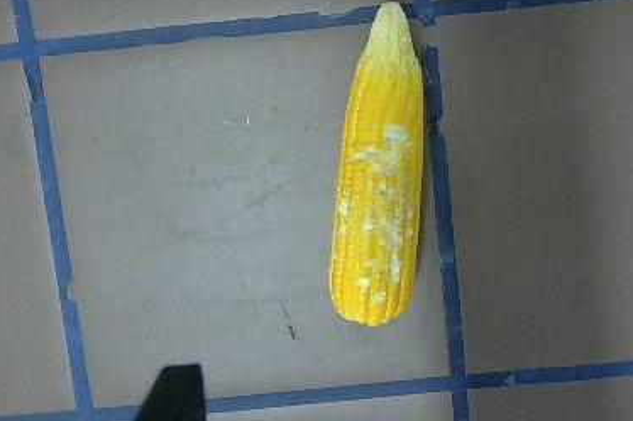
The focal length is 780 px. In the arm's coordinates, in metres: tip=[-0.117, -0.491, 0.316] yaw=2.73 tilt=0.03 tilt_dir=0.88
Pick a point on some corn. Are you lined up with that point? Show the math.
Corn: at (378, 198)
Going straight down, the gripper lands at: (403, 134)
Offset right in the image ≈ -0.014 m
Offset up in the image ≈ -0.036 m
Image right, in the arm's axes = (cos(yaw), sin(yaw)) = (cos(2.73), sin(2.73)) = (-0.916, 0.400)
Image up, in the arm's axes = (-sin(yaw), cos(yaw)) = (-0.400, -0.916)
Move = offset right * image right + offset up * image up = -0.014 * (-0.916, 0.400) + (-0.036) * (-0.400, -0.916) = (0.027, 0.027) m
New position = tip + move = (-0.117, -0.491) + (0.027, 0.027) = (-0.090, -0.464) m
Length of the move = sqrt(0.027^2 + 0.027^2) = 0.038 m
Lined up (within 0.02 m)? 0.038 >= 0.02, so no
